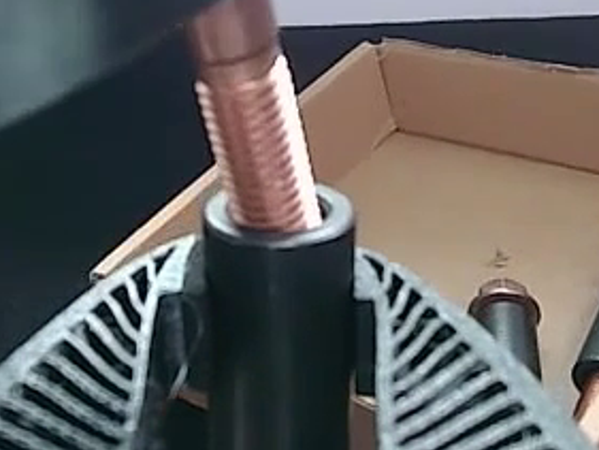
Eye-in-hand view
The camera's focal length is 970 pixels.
Tell me which of pixel (x=489, y=310) and the upright black sleeve at (x=278, y=352) is more distant from the lens.
Answer:
pixel (x=489, y=310)
Pixel (x=276, y=193) nearer to the lens than pixel (x=143, y=237)?
Answer:
yes
Please report the distance between the lens and pixel (x=237, y=52). Use centimeters. Leave out the unit.
Answer:
10.8
Of the two, pixel (x=186, y=203) and pixel (x=124, y=402), which one is farther back?
Answer:
pixel (x=186, y=203)
